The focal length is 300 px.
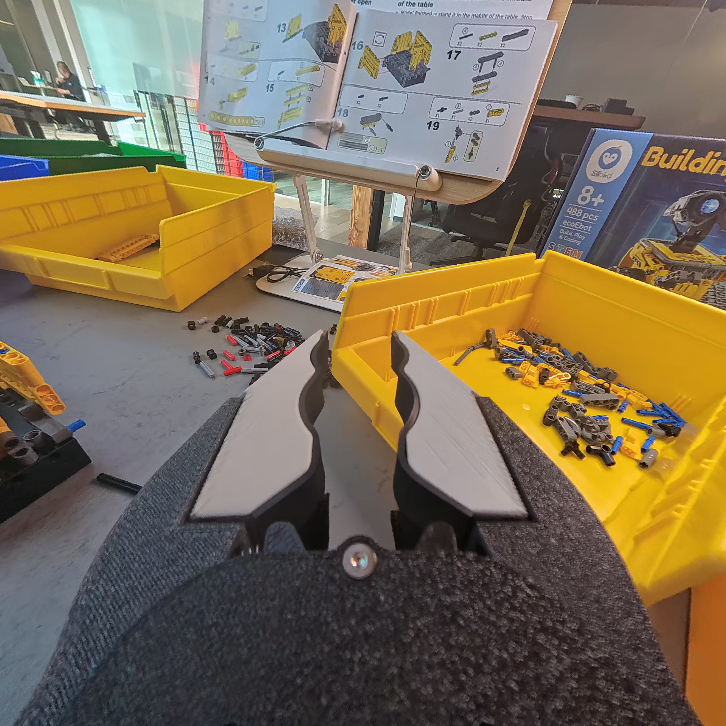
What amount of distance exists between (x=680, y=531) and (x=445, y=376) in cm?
11.5

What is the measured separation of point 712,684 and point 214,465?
8.86 inches

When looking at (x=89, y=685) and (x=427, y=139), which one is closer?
(x=89, y=685)

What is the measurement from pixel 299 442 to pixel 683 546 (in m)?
0.141

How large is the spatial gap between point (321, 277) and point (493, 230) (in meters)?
2.031

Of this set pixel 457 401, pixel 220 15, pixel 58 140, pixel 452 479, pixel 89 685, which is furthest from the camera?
pixel 58 140

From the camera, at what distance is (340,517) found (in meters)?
0.189

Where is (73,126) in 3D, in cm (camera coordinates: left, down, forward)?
(272.1, -222.3, 286.3)

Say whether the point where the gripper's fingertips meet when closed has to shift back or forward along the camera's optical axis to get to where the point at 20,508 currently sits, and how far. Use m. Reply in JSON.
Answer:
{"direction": "forward", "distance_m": 0.019}

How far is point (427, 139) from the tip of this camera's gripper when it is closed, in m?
0.256

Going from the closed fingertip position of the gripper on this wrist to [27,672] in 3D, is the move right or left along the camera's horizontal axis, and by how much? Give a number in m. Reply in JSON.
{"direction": "left", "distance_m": 0.138}

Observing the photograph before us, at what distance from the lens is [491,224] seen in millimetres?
2084

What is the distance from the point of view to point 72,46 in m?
4.046

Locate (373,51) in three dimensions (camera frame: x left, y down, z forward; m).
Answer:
(-0.011, -0.307, 0.300)

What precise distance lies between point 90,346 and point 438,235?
363.3 cm

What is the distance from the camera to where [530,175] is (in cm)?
164.6

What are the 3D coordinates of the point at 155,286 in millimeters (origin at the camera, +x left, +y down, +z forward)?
(213, -78, 313)

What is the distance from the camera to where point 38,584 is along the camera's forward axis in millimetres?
148

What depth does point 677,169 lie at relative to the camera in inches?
13.19

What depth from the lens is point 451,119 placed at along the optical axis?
0.288 metres

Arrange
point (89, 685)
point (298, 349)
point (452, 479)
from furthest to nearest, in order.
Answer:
point (298, 349) → point (452, 479) → point (89, 685)

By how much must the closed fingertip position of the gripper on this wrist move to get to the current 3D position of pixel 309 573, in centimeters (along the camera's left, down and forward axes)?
(0.9, 4.9, -10.3)

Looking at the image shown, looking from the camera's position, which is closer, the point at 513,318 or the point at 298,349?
the point at 298,349

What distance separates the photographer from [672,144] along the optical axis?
332 mm

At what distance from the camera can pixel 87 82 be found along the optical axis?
13.901 feet

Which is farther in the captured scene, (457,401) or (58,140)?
(58,140)

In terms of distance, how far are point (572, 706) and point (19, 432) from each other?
0.275 metres
